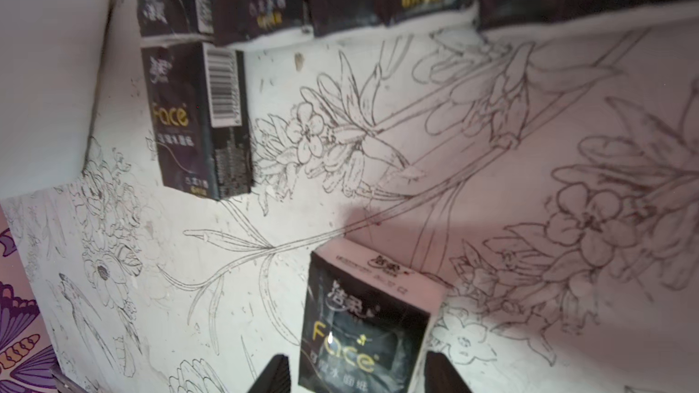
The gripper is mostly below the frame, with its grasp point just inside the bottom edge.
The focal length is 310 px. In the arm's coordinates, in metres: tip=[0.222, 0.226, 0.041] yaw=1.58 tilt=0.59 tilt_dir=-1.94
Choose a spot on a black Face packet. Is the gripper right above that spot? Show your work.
Black Face packet: at (366, 331)
Going straight down, the gripper lands at: (375, 351)
Gap right in the image: about -0.004 m
Gap up in the image: about 0.006 m
Image right, in the arm's axes = (cos(yaw), sin(yaw)) = (cos(1.58), sin(1.58)) = (-0.009, 1.000)
Image up, in the arm's axes = (-sin(yaw), cos(yaw)) = (-1.000, -0.009)
Move = gap right * image right + gap up * image up = -0.004 * (-0.009, 1.000) + 0.006 * (-1.000, -0.009) = (-0.006, -0.004) m
Target = tip + move = (0.222, 0.226) + (-0.006, -0.004) = (0.216, 0.222) m
Length of the move = sqrt((-0.006)^2 + (-0.004)^2) = 0.007 m
Lined up (within 0.02 m)? 0.007 < 0.02, so yes
